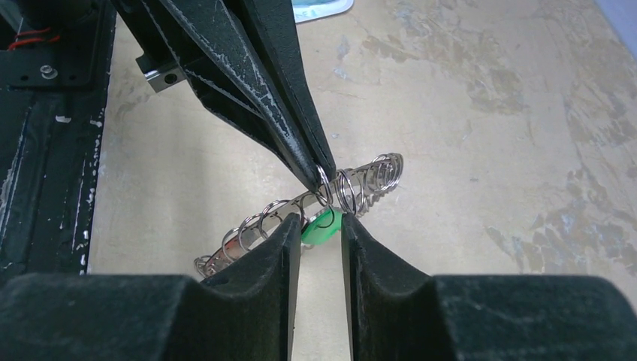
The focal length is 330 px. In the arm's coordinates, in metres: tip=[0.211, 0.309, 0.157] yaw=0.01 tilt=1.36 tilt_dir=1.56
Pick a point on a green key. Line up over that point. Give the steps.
Green key: at (319, 231)
Spot straight below the gripper: (320, 221)
Offset right in the picture ≈ 0.000 m
Offset up in the picture ≈ -0.002 m
Picture right, in the arm's axes = (cos(yaw), sin(yaw)) = (cos(0.01), sin(0.01)) = (1.000, 0.010)
Picture up, in the arm's axes = (-sin(yaw), cos(yaw)) = (-0.010, 1.000)
Move = offset right × picture right + offset up × picture up = 0.000 × (1.000, 0.010) + (-0.002) × (-0.010, 1.000) = (0.000, -0.002) m
Goal = tip + move = (0.211, 0.309) + (0.000, -0.002) = (0.211, 0.307) m
Length of the move = √(0.000² + (-0.002)²) = 0.002 m
Lined up to begin with (within 0.02 m)? 0.002 < 0.02, so yes
